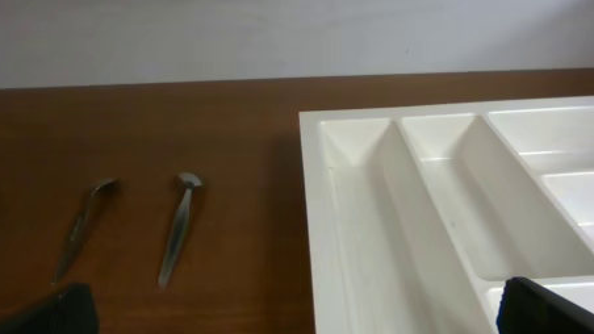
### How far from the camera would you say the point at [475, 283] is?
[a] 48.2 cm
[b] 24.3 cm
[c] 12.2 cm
b

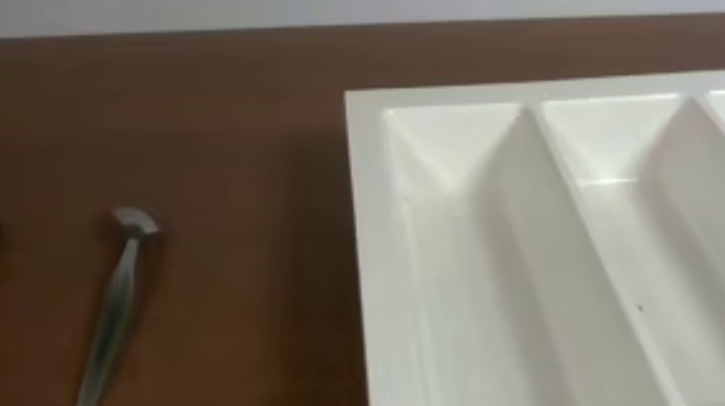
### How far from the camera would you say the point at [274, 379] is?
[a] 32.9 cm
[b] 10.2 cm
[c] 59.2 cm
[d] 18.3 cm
a

